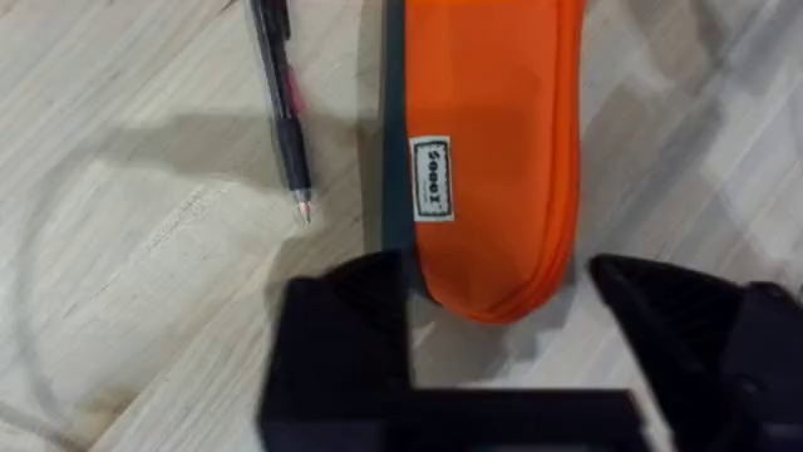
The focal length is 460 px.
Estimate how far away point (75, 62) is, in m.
0.201
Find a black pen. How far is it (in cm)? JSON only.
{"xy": [271, 18], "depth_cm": 21.5}
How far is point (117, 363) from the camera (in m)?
0.211
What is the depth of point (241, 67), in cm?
21.9
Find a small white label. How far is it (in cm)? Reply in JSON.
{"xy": [433, 206], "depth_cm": 20.1}
